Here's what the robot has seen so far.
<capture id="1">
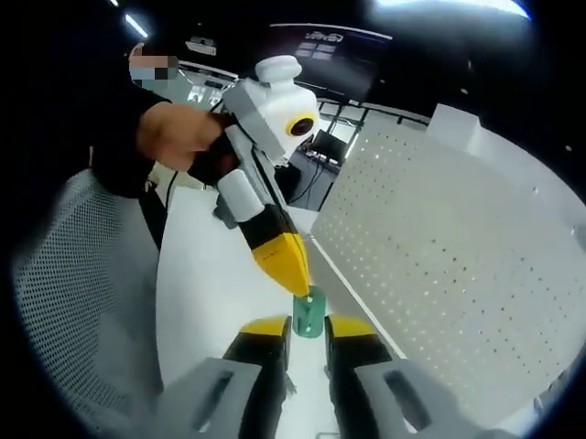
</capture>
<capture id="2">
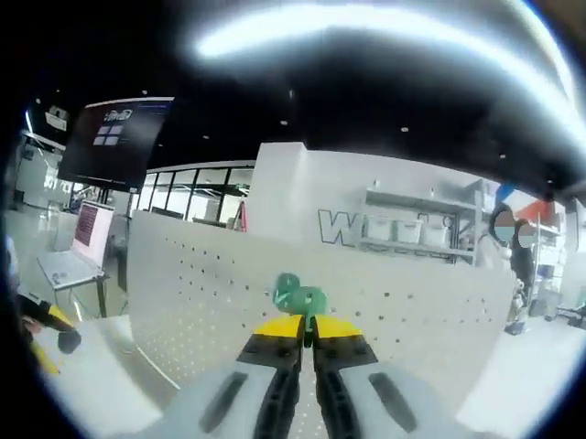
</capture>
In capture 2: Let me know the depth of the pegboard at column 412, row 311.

0.165 m

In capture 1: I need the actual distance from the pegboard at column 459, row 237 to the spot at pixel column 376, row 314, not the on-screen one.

0.219 m

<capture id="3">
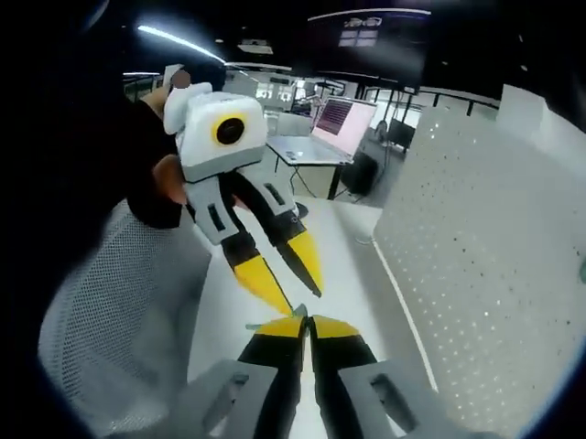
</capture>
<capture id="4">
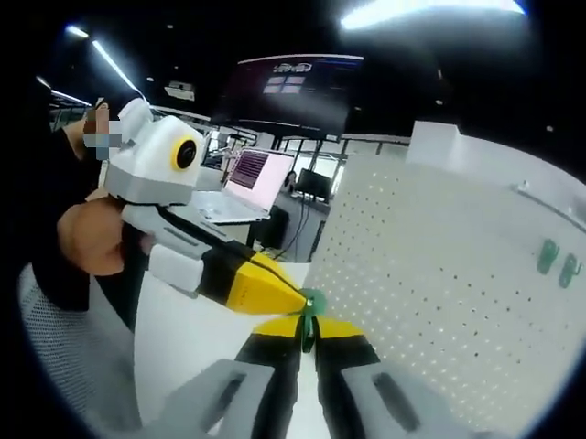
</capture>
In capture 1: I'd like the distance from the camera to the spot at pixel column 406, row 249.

0.317 m

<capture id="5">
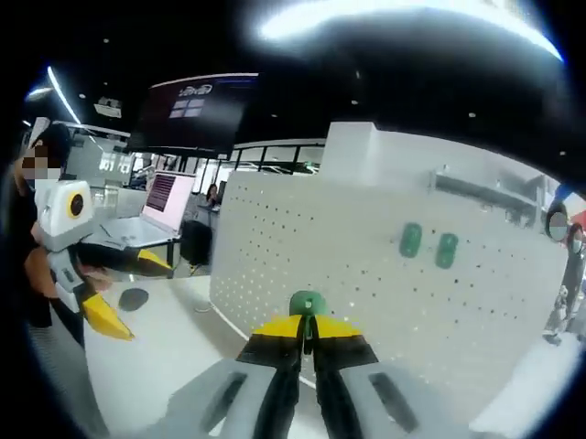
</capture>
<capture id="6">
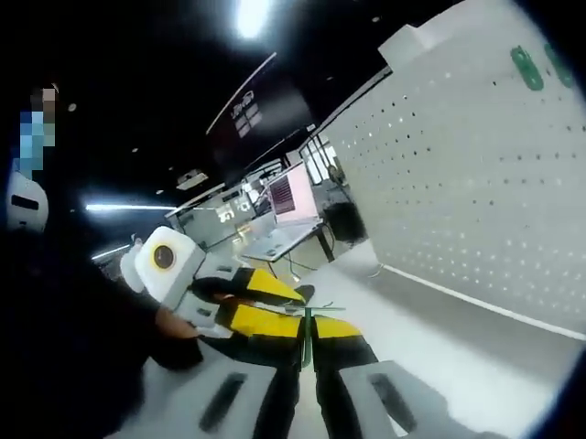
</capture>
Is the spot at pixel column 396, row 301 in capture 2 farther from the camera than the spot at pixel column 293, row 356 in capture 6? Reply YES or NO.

YES

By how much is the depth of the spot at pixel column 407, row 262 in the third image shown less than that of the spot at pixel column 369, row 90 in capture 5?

1.535 m

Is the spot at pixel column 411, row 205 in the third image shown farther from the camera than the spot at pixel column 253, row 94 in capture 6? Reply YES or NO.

NO

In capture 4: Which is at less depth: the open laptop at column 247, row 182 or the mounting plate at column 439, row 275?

the mounting plate

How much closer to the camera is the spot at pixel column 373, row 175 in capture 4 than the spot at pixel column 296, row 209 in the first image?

0.344 m

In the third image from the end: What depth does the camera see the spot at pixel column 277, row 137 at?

0.746 m

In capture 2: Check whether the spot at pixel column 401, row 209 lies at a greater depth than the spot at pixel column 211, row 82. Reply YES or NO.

YES

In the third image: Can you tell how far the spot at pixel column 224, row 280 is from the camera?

0.308 m

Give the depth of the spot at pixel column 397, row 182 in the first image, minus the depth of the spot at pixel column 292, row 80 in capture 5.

-1.757 m

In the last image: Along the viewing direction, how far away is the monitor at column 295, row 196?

0.806 m

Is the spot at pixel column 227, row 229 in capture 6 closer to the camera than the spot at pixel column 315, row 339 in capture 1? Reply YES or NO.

NO

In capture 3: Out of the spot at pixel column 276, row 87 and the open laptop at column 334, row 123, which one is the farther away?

the spot at pixel column 276, row 87

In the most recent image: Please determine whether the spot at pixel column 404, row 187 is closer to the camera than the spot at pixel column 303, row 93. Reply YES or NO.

YES

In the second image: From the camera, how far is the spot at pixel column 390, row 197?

2.082 m

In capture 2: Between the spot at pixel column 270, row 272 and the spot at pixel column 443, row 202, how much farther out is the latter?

1.633 m

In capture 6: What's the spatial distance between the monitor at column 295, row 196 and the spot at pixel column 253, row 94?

0.459 m

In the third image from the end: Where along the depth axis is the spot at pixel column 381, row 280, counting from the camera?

0.300 m

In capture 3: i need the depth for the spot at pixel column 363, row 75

0.473 m

